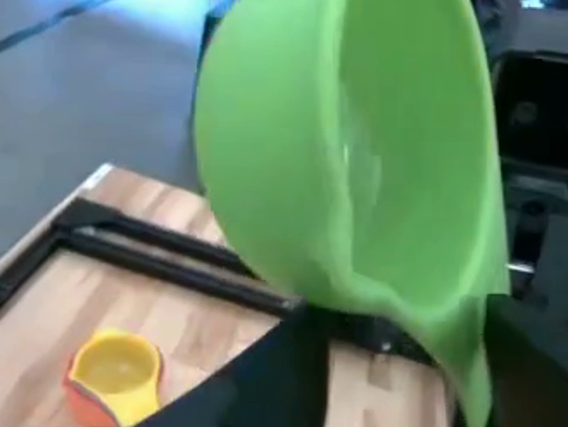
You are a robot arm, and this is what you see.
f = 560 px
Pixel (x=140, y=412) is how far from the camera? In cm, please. 50.0
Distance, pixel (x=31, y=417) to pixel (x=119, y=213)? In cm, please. 29.7
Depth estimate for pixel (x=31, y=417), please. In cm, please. 53.8
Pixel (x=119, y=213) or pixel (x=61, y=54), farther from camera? pixel (x=61, y=54)
